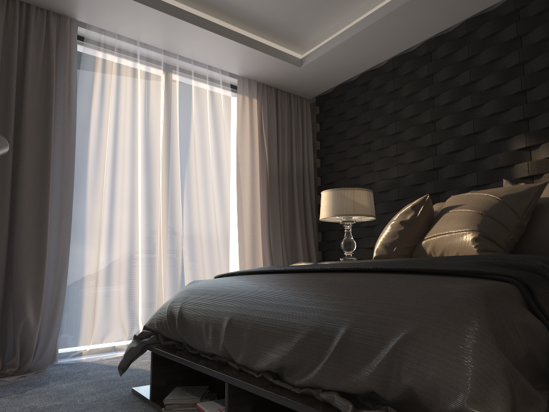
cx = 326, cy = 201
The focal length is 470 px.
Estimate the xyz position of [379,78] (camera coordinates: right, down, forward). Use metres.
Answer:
(0.50, -1.14, 4.39)

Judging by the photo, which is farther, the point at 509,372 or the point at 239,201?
the point at 239,201

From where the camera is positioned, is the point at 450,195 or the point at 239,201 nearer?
the point at 450,195

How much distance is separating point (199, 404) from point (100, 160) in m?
2.42

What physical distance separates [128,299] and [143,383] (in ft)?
3.82

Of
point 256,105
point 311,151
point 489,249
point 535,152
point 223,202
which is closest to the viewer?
point 489,249

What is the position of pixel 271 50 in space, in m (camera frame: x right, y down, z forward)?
(-0.49, -1.35, 4.22)

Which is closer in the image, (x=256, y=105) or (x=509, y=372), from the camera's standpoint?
(x=509, y=372)

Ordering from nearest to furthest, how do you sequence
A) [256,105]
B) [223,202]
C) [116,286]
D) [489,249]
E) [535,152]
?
[489,249]
[535,152]
[116,286]
[223,202]
[256,105]

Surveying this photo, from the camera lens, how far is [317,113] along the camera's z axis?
5.32 metres

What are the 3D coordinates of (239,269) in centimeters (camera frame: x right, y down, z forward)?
(-82, 63, 442)

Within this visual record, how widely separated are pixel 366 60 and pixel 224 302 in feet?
10.3

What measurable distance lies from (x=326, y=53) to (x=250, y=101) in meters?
0.98

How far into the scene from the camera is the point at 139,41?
12.8 feet

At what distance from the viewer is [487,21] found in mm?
3528

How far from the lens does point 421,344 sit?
3.32ft

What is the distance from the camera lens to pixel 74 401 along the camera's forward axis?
227 cm

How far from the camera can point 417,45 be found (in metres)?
4.16

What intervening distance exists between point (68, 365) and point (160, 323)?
1.45m

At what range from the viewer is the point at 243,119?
4592 millimetres

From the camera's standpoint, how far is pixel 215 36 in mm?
3837

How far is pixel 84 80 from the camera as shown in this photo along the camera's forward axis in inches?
141

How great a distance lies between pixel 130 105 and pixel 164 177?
25.0 inches
